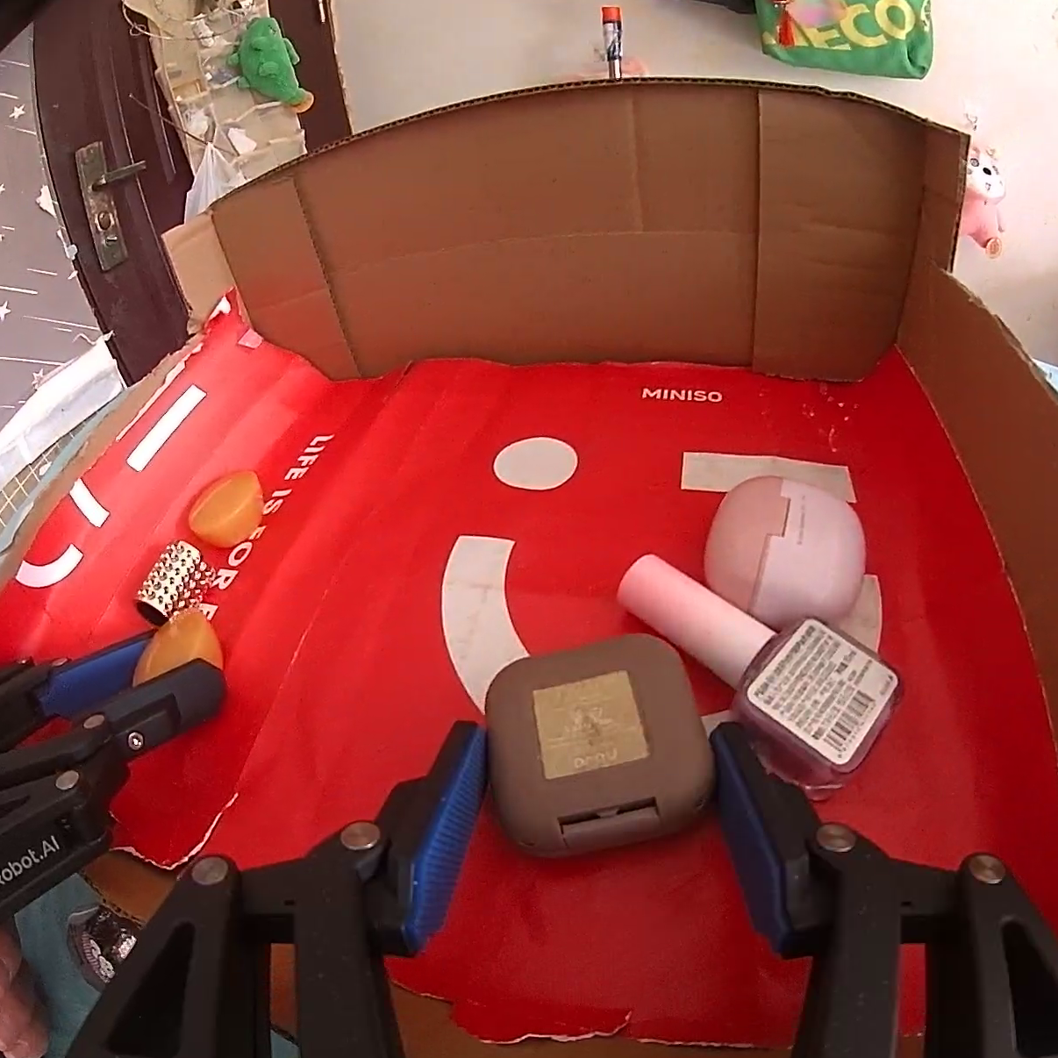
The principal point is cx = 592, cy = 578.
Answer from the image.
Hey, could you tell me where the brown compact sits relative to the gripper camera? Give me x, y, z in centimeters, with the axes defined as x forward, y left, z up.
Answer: [11.0, 0.0, -2.9]
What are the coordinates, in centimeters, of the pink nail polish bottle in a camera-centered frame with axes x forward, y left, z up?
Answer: [11.2, -4.9, -2.2]
